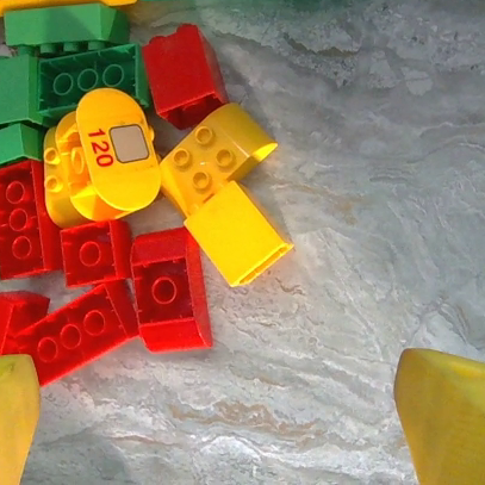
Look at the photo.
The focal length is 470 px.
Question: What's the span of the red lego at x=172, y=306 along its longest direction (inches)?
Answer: My estimate is 2.3 inches.

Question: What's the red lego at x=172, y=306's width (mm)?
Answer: 34 millimetres

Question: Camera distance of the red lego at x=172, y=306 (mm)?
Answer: Roughly 229 millimetres from the viewpoint.

